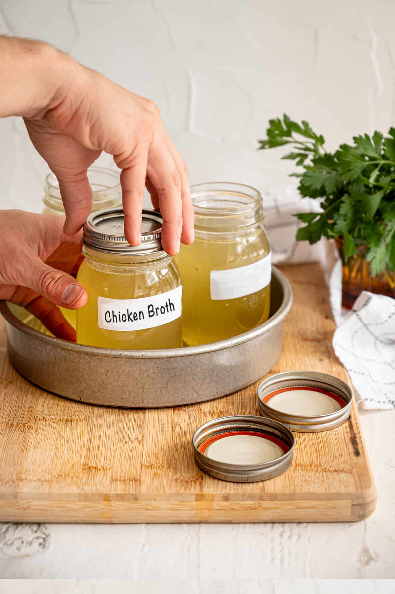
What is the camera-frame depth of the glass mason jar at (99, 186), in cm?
106.3
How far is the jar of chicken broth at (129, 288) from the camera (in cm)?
93.9
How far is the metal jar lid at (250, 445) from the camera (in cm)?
89.8
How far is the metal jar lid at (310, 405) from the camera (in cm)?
96.6
